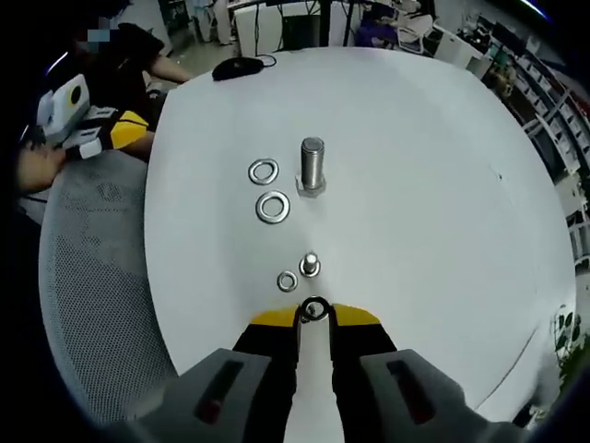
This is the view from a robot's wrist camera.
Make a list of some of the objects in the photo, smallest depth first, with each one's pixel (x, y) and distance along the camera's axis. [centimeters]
large metal bolt: [311, 183]; 19.3 cm
black computer mouse: [234, 67]; 28.6 cm

